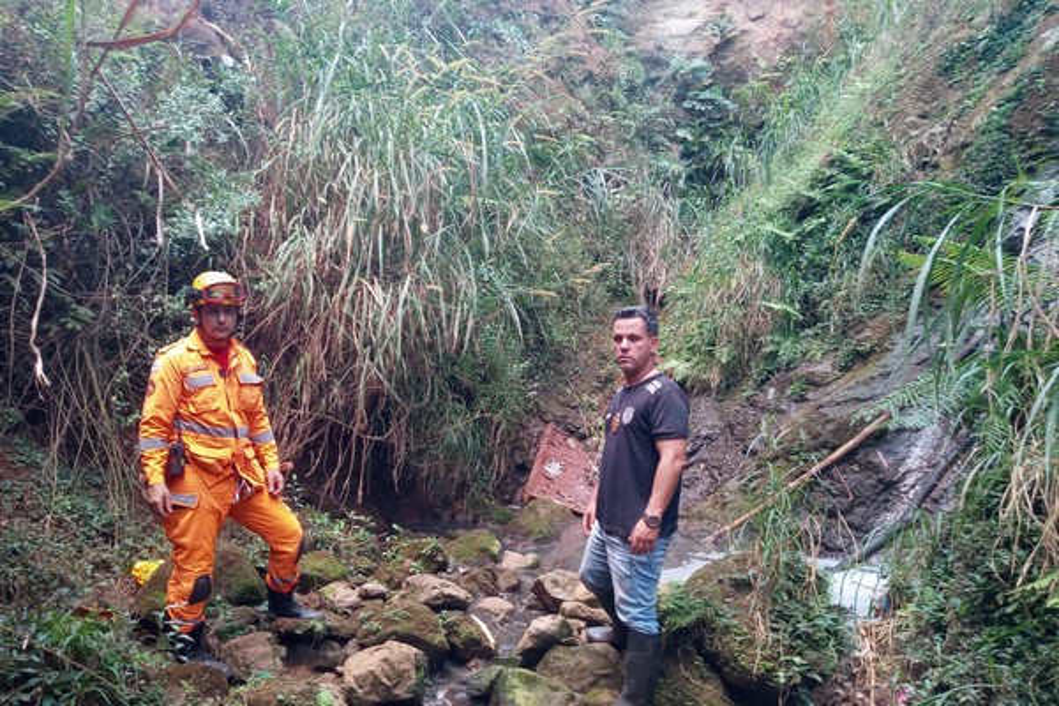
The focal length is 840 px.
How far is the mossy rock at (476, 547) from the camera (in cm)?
558.6
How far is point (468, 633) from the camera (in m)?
4.223
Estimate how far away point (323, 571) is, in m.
4.742
